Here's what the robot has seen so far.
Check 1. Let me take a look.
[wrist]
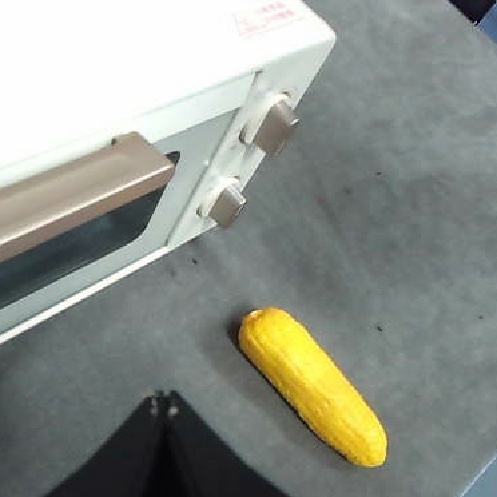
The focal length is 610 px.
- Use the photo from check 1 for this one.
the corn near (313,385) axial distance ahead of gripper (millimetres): 274
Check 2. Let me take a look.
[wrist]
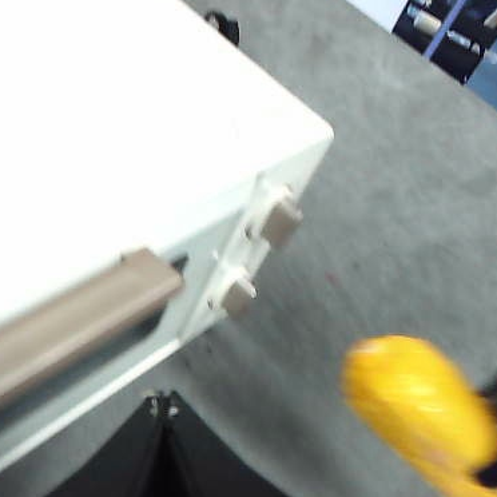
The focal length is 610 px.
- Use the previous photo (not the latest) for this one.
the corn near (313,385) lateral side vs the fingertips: right
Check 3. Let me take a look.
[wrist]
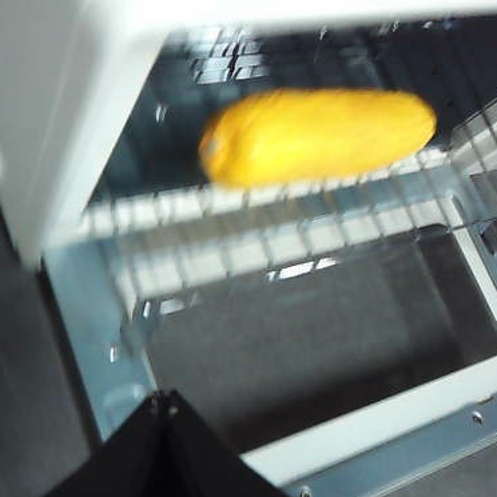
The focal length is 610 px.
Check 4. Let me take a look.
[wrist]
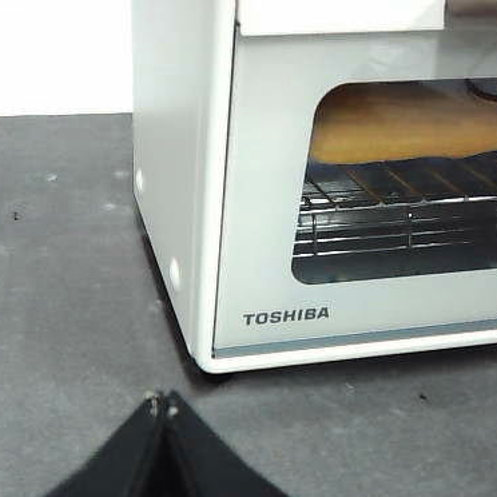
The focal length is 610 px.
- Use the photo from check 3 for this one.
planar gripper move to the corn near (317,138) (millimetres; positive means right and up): (66, 40)
